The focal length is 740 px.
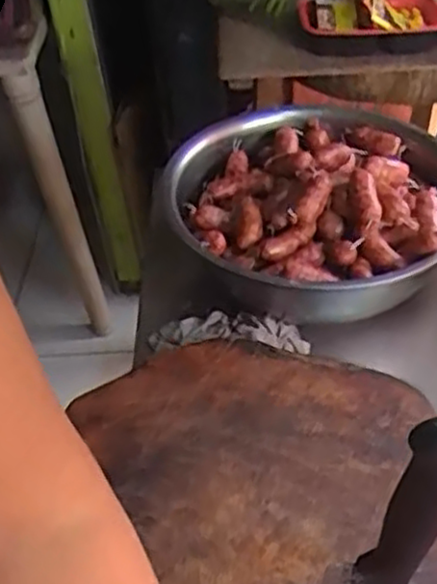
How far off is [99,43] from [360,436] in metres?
1.250

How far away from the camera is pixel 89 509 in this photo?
1.209 ft

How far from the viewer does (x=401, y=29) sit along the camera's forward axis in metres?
1.118

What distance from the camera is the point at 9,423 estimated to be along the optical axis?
314mm

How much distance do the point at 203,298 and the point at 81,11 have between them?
2.870ft

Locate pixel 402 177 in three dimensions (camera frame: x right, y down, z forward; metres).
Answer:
(0.219, -0.133, 0.861)

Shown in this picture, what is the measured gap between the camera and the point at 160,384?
0.691 m

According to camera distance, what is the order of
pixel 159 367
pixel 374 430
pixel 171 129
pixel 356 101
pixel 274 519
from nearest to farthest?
pixel 274 519 → pixel 374 430 → pixel 159 367 → pixel 356 101 → pixel 171 129

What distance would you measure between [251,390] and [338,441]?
0.104m

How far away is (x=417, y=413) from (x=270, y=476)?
149mm

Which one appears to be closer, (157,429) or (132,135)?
(157,429)

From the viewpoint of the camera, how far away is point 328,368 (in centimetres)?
69.2

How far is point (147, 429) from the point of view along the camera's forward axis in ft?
2.194

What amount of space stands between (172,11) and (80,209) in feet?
2.019

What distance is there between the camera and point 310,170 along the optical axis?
2.830 ft

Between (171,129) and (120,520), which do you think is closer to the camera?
(120,520)

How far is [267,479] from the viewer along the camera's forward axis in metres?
0.604

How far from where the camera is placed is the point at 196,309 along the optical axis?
0.933 meters

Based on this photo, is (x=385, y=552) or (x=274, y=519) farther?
(x=274, y=519)

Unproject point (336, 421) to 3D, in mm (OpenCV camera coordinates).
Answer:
(106, 116, 642)

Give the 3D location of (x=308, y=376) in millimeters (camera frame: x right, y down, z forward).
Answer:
(87, 81, 692)

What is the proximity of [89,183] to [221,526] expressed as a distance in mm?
1371

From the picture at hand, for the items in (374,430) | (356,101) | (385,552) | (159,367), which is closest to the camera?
(385,552)
